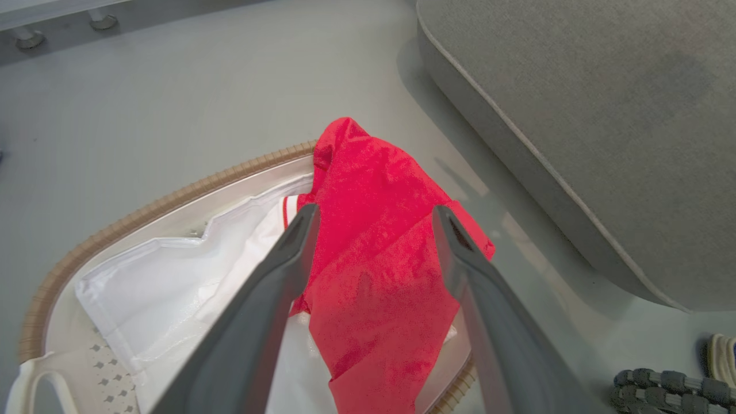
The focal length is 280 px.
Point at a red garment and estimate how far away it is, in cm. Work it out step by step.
Location: (374, 258)
Endpoints: (324, 360), (420, 167)
Size in the image = √((420 - 324)² + (360 - 167)²) = 216 px
True size ≈ 18.1 cm
Depth = focal length × true size / size in the image = 280 × 18.1 / 216 = 23.5 cm
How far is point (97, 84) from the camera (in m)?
0.38
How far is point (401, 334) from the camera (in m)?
0.19
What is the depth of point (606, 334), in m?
0.42
